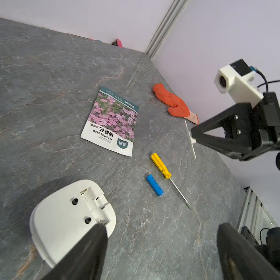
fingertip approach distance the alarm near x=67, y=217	7.7 centimeters
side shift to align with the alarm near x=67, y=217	Left 11.6 centimeters
